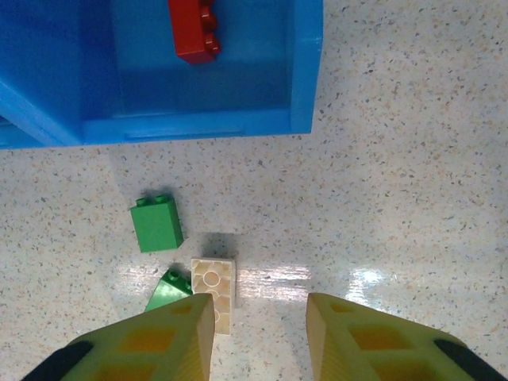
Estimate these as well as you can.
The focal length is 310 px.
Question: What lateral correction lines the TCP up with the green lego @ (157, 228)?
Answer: Left: 3.1 in

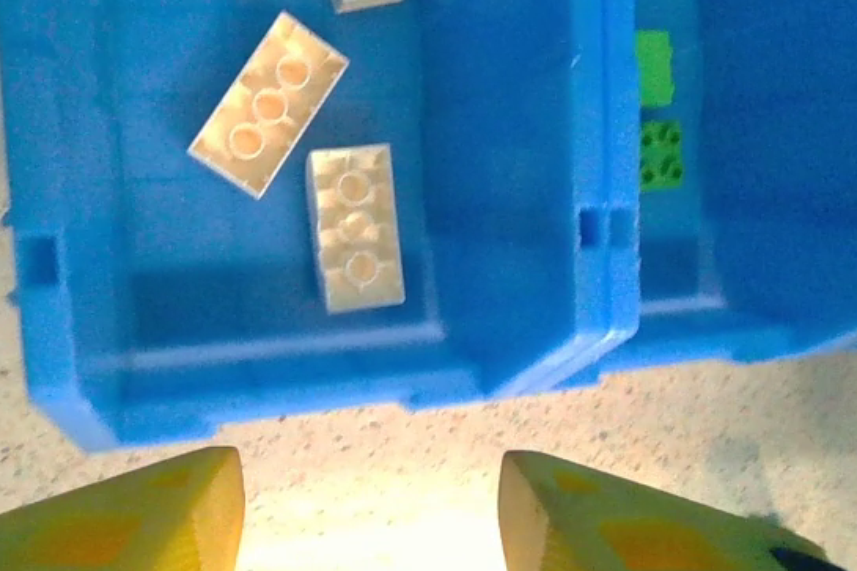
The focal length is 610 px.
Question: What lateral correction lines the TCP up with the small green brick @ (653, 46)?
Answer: Right: 4.8 in

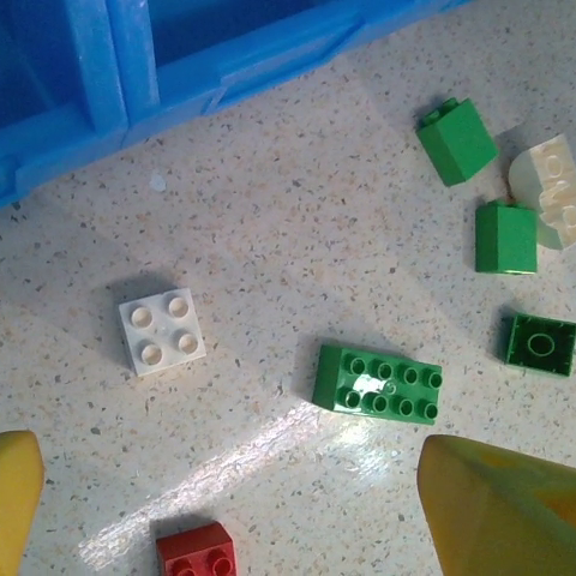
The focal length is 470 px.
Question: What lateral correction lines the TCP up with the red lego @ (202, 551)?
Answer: Left: 0.4 in

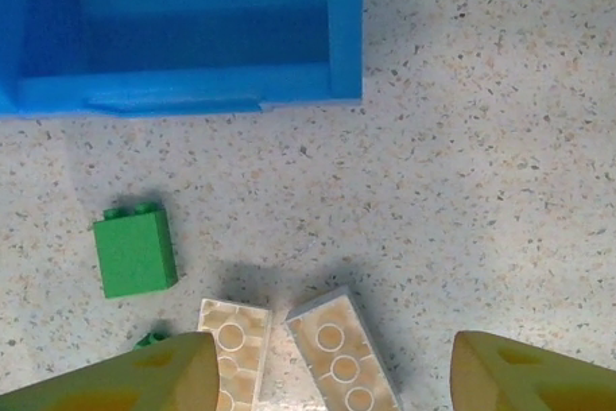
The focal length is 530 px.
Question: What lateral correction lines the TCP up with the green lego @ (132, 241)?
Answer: Left: 3.7 in

